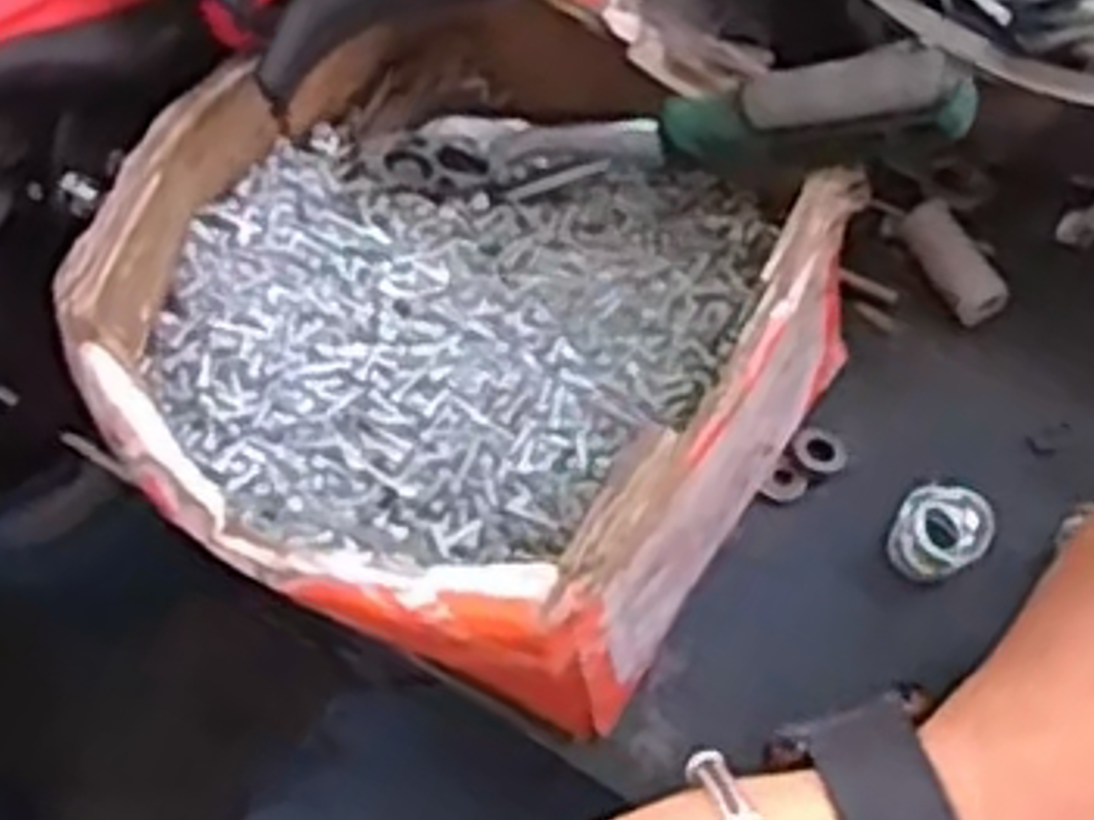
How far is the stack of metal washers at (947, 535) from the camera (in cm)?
43.0
